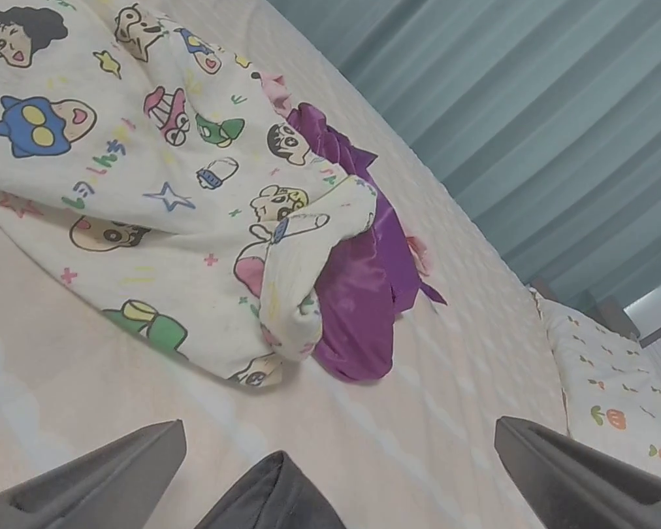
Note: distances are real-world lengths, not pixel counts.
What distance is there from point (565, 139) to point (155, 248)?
1462mm

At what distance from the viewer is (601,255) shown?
1175mm

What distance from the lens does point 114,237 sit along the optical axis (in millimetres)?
176

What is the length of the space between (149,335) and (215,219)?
7.9 centimetres

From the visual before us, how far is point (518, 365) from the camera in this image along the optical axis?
0.522 m

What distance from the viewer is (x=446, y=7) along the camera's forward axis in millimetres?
1135

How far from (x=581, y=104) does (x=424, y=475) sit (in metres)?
1.437

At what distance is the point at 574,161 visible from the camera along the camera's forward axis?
1119 mm

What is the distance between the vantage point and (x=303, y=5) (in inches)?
53.82

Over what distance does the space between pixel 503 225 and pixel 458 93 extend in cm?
58.2

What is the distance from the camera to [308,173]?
0.751 ft

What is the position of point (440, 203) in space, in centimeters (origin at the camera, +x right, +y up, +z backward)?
(28.7, 16.0, -85.1)

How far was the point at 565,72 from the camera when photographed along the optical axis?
3.365 feet

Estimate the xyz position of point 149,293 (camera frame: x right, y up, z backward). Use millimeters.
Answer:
(-93, -15, -161)

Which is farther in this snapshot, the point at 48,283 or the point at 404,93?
the point at 404,93

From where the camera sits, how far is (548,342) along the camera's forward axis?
75.5 cm

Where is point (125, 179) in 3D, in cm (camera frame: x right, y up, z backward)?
(-11.4, 4.7, -16.8)

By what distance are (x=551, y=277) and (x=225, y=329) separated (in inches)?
59.55

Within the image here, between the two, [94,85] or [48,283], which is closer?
[48,283]

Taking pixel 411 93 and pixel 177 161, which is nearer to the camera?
pixel 177 161

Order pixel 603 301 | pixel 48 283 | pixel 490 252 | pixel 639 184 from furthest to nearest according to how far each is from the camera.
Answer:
pixel 603 301 → pixel 639 184 → pixel 490 252 → pixel 48 283

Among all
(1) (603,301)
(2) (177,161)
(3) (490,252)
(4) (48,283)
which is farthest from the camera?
(1) (603,301)

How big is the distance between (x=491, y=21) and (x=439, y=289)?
50.02 inches
